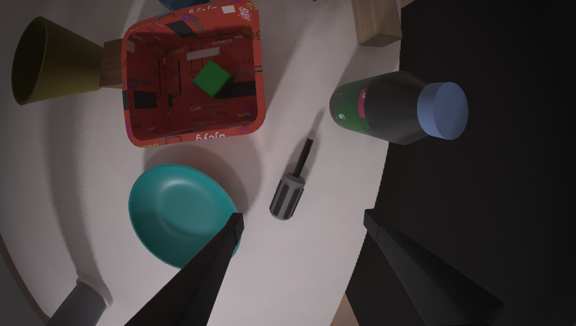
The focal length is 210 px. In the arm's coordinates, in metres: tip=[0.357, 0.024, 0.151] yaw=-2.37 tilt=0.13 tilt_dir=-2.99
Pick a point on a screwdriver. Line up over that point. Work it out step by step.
Screwdriver: pixel (290, 188)
Spot straight below the gripper: (293, 189)
Error right in the image ≈ -0.003 m
Error up in the image ≈ 0.000 m
Image right, in the arm's axes = (cos(yaw), sin(yaw)) = (cos(-2.37), sin(-2.37)) = (-0.717, -0.697)
Image up, in the arm's axes = (-sin(yaw), cos(yaw)) = (0.697, -0.717)
Move = error right * image right + error up * image up = -0.003 * (-0.717, -0.697) + 0.000 * (0.697, -0.717) = (0.002, 0.002) m
Goal = tip + move = (0.357, 0.024) + (0.002, 0.002) = (0.359, 0.026) m
Distance to move = sqrt(0.002^2 + 0.002^2) = 0.003 m
Lined up before moving (within 0.02 m)? 0.003 < 0.02, so yes
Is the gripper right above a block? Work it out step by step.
Block: pixel (376, 22)
Spot straight below the gripper: (293, 189)
Error right in the image ≈ 0.080 m
Error up in the image ≈ 0.162 m
Image right, in the arm's axes = (cos(yaw), sin(yaw)) = (cos(-2.37), sin(-2.37)) = (-0.717, -0.697)
Image up, in the arm's axes = (-sin(yaw), cos(yaw)) = (0.697, -0.717)
Move = error right * image right + error up * image up = 0.080 * (-0.717, -0.697) + 0.162 * (0.697, -0.717) = (0.056, -0.172) m
Goal = tip + move = (0.357, 0.024) + (0.056, -0.172) = (0.413, -0.148) m
Distance to move = sqrt(0.056^2 + (-0.172)^2) = 0.181 m
Lined up (within 0.02 m)? 0.181 >= 0.02, so no
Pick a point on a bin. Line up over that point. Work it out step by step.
Bin: pixel (173, 67)
Spot straight below the gripper: (293, 189)
Error right in the image ≈ -0.121 m
Error up in the image ≈ 0.130 m
Image right, in the arm's axes = (cos(yaw), sin(yaw)) = (cos(-2.37), sin(-2.37)) = (-0.717, -0.697)
Image up, in the arm's axes = (-sin(yaw), cos(yaw)) = (0.697, -0.717)
Move = error right * image right + error up * image up = -0.121 * (-0.717, -0.697) + 0.130 * (0.697, -0.717) = (0.177, -0.009) m
Goal = tip + move = (0.357, 0.024) + (0.177, -0.009) = (0.534, 0.015) m
Distance to move = sqrt(0.177^2 + (-0.009)^2) = 0.177 m
Lined up before moving (within 0.02 m)? 0.177 >= 0.02, so no
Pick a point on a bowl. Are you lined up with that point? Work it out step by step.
Bowl: pixel (178, 212)
Spot straight below the gripper: (293, 189)
Error right in the image ≈ -0.135 m
Error up in the image ≈ -0.032 m
Image right, in the arm's axes = (cos(yaw), sin(yaw)) = (cos(-2.37), sin(-2.37)) = (-0.717, -0.697)
Image up, in the arm's axes = (-sin(yaw), cos(yaw)) = (0.697, -0.717)
Move = error right * image right + error up * image up = -0.135 * (-0.717, -0.697) + (-0.032) * (0.697, -0.717) = (0.074, 0.117) m
Goal = tip + move = (0.357, 0.024) + (0.074, 0.117) = (0.431, 0.141) m
Distance to move = sqrt(0.074^2 + 0.117^2) = 0.138 m
Lined up (within 0.02 m)? 0.138 >= 0.02, so no
